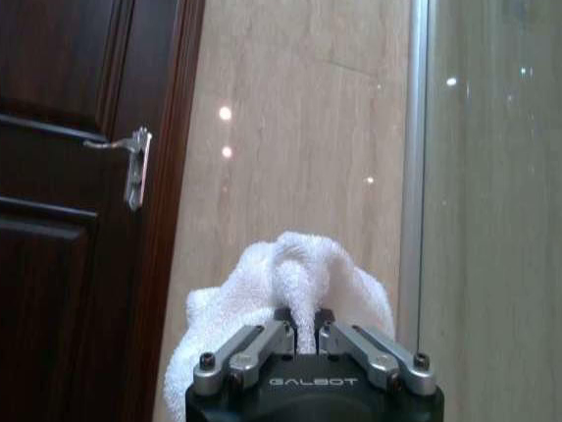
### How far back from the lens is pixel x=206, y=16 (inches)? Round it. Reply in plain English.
Along the camera's viewing axis, pixel x=206, y=16 is 28 inches out.

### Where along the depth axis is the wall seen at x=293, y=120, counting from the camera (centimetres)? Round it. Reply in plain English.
The camera sees the wall seen at x=293, y=120 at a depth of 74 centimetres.

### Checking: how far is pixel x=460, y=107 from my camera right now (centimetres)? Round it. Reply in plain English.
The distance between the lens and pixel x=460, y=107 is 65 centimetres.

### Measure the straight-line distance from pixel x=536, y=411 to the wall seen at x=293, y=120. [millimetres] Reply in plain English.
A string stretched from pixel x=536, y=411 to the wall seen at x=293, y=120 would measure 573 millimetres.

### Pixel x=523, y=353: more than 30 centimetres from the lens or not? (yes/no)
Yes.

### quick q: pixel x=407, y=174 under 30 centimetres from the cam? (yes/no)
No.

